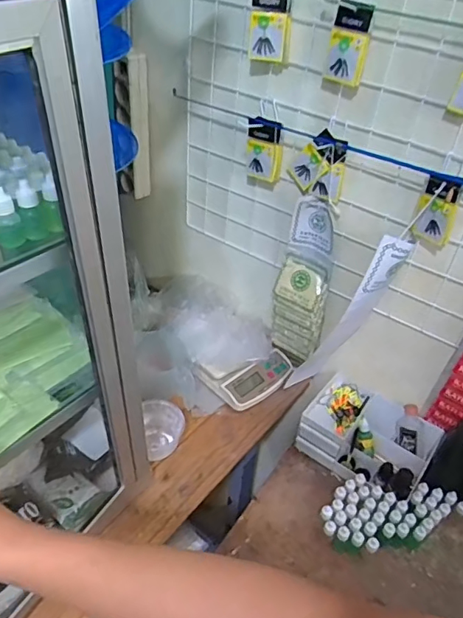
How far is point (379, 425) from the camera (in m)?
0.861
